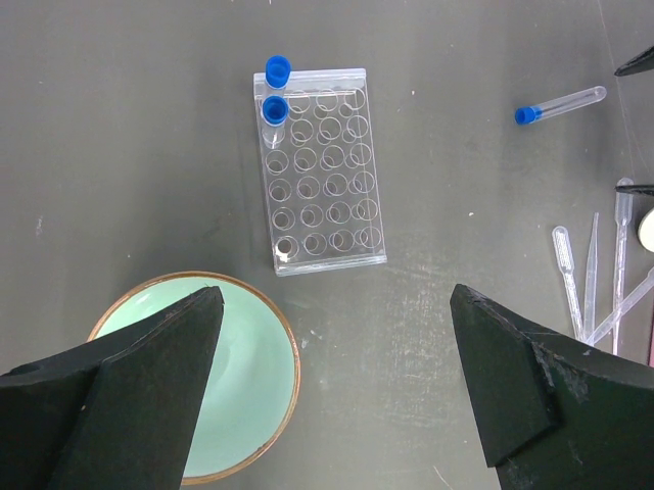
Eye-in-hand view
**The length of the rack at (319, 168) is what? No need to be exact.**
Around 14 centimetres.

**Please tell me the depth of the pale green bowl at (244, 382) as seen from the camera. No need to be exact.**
Around 27 centimetres.

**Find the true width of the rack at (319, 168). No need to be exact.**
Around 8 centimetres.

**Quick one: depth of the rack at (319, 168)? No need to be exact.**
Around 30 centimetres.

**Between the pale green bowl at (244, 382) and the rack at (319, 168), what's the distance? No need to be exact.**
Around 16 centimetres.

